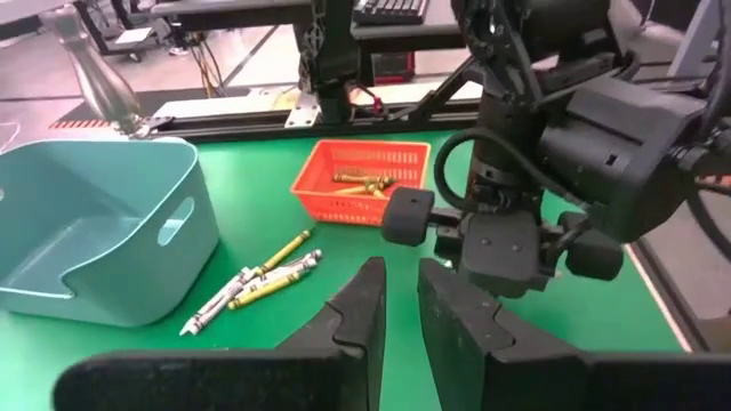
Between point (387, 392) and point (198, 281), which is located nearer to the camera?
point (387, 392)

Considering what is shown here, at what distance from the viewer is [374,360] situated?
6.5cm

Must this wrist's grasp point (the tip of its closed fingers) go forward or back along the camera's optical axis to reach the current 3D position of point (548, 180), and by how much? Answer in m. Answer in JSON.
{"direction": "forward", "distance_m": 0.112}

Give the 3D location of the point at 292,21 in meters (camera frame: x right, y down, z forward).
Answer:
(-0.177, -0.438, 0.857)

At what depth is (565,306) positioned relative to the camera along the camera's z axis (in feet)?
1.134

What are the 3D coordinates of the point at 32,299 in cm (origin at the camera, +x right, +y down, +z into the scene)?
(-32.0, 8.6, 34.8)

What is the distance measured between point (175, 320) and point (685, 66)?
7.982 feet

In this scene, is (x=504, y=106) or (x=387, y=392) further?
(x=387, y=392)

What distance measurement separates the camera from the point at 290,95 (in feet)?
2.418

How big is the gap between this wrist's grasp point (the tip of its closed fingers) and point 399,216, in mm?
207

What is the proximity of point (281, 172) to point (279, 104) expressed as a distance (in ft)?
0.701

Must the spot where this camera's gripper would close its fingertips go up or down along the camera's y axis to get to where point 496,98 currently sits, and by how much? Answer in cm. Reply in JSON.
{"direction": "up", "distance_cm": 8.6}

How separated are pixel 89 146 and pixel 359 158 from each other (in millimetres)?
337

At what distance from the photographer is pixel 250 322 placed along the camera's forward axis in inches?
14.62

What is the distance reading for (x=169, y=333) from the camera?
371 millimetres

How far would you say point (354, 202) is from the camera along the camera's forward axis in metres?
0.431

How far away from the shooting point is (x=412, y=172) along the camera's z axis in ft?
1.630

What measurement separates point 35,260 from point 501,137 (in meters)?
0.567

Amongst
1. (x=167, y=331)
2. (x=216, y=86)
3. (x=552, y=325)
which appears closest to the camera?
(x=552, y=325)

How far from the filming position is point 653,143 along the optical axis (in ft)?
0.576

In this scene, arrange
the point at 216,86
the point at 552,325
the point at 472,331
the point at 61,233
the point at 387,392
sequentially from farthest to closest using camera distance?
the point at 216,86, the point at 61,233, the point at 552,325, the point at 387,392, the point at 472,331

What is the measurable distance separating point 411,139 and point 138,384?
0.576m

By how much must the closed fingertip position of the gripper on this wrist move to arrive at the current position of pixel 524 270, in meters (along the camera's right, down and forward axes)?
(0.090, 0.020, 0.128)

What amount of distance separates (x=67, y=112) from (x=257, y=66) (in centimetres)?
156.1

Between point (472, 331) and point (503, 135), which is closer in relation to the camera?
point (472, 331)

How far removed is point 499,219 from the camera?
0.266m

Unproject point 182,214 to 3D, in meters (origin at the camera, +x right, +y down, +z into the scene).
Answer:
(-0.202, 0.005, 0.398)
